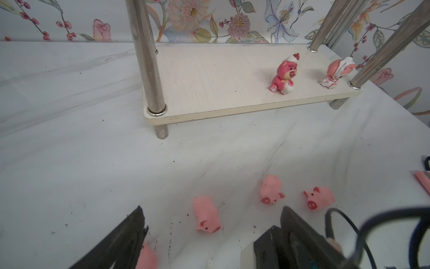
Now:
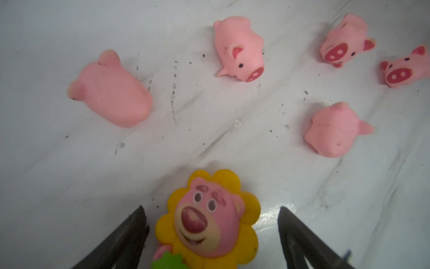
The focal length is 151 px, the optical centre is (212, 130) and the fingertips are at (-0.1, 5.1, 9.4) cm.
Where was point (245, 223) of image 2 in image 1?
out of view
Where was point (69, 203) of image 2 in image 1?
out of view
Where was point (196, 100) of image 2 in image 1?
[184, 249]
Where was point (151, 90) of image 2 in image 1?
[157, 247]
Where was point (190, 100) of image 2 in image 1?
[180, 250]
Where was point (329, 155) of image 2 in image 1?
out of view
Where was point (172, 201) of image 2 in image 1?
out of view
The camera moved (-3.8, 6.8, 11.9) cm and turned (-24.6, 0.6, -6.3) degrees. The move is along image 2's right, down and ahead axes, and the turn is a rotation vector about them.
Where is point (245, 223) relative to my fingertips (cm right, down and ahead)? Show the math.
In image 1: out of view, so can't triangulate
Depth: about 8.6 cm
Right of the camera: about 1.8 cm
Down from the camera: about 5.0 cm
Offset = (right, down, depth) - fingertips = (1.8, 5.0, 8.6) - (-0.1, 5.1, 9.4) = (1.9, -0.1, -0.8) cm
Would the fingertips close on that exact spot? yes
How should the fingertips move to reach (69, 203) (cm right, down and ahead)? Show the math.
In image 1: out of view, so can't triangulate
Depth: about 9.2 cm
Right of the camera: about -8.8 cm
Down from the camera: about 4.2 cm
Offset = (right, down, depth) - fingertips = (-8.8, 4.2, 9.2) - (-0.1, 5.1, 9.4) = (-8.7, -0.9, -0.2) cm
Would the fingertips close on that exact spot? no
